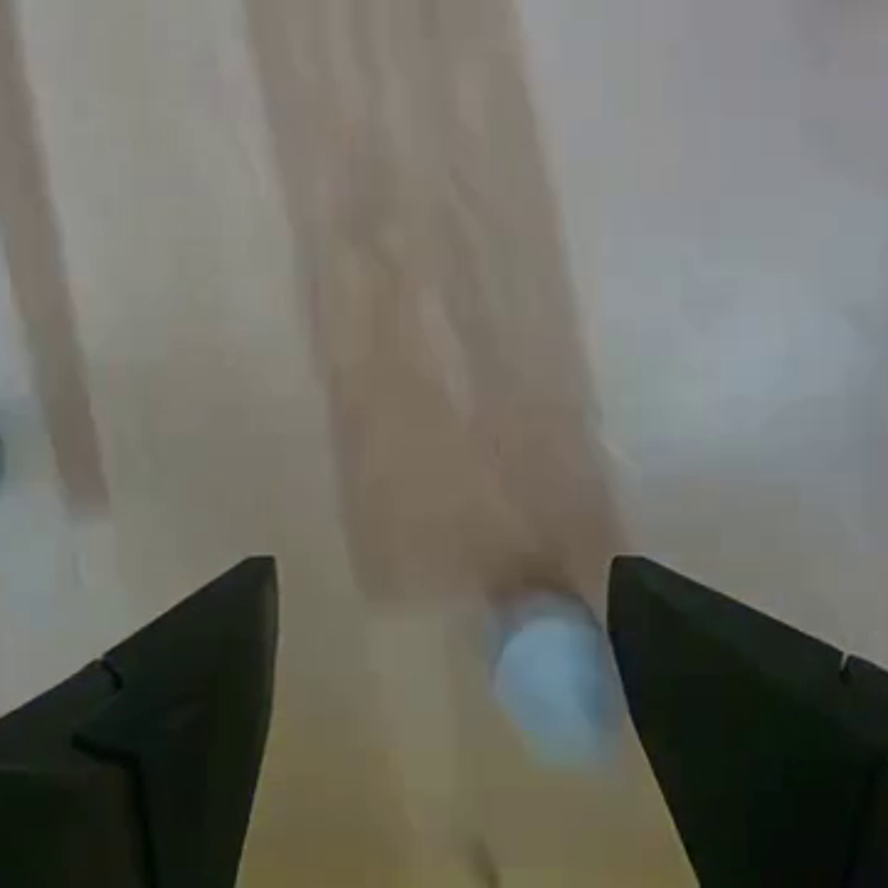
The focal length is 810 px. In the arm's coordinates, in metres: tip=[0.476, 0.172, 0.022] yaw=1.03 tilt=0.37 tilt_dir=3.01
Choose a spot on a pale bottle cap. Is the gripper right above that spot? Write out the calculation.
Pale bottle cap: pixel (551, 672)
Where the gripper would land: (454, 553)
Offset right in the image ≈ 0.015 m
Offset up in the image ≈ -0.015 m
Image right, in the arm's axes = (cos(yaw), sin(yaw)) = (cos(1.03), sin(1.03)) = (0.515, 0.857)
Image up, in the arm's axes = (-sin(yaw), cos(yaw)) = (-0.857, 0.515)
Move = offset right × image right + offset up × image up = 0.015 × (0.515, 0.857) + (-0.015) × (-0.857, 0.515) = (0.021, 0.005) m
New position = tip + move = (0.476, 0.172) + (0.021, 0.005) = (0.497, 0.177) m
Distance to move = √(0.021² + 0.005²) = 0.022 m
Lined up (within 0.02 m)? 0.022 ≥ 0.02, so no
